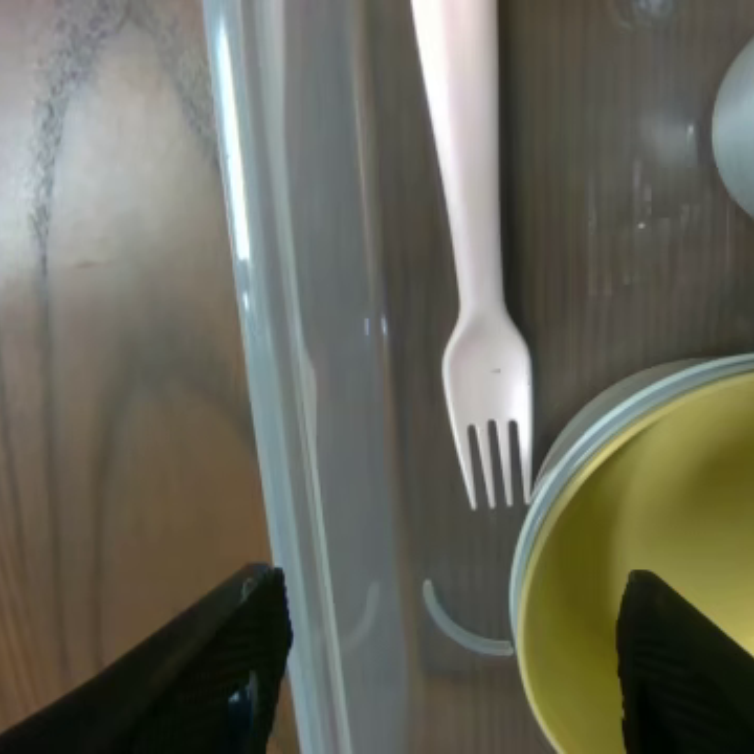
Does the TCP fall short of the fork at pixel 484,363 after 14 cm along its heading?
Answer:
no
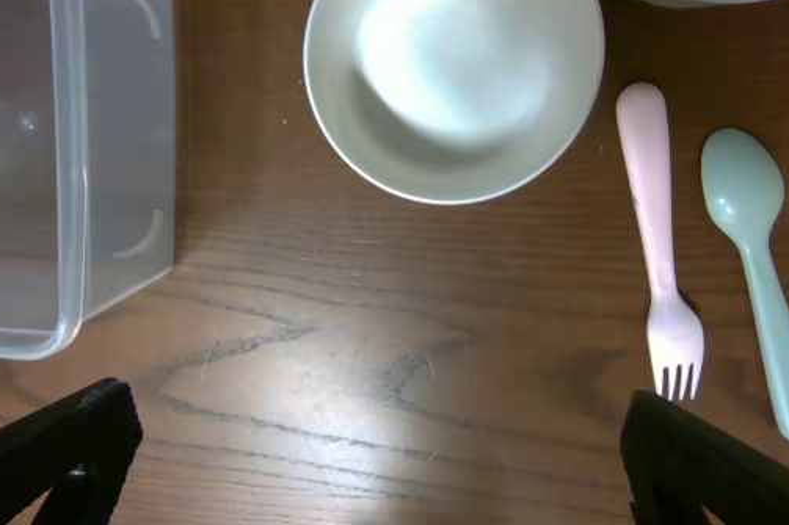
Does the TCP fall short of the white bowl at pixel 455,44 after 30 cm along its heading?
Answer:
no
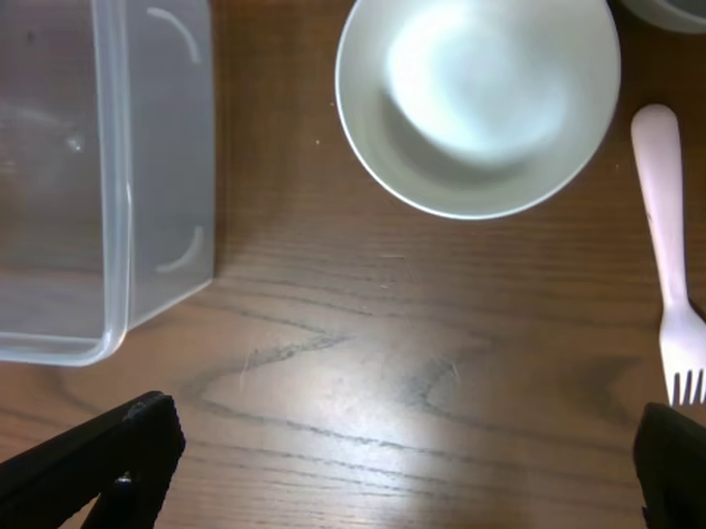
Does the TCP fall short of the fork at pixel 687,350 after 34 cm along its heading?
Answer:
no
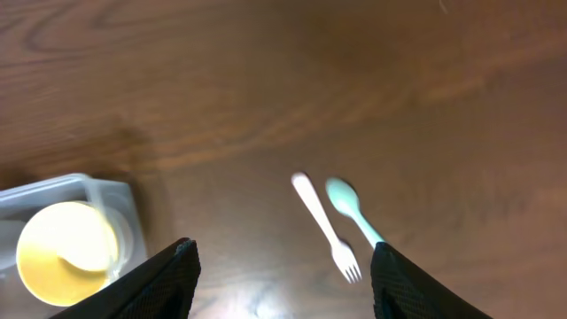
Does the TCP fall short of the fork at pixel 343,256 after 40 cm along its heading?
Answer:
no
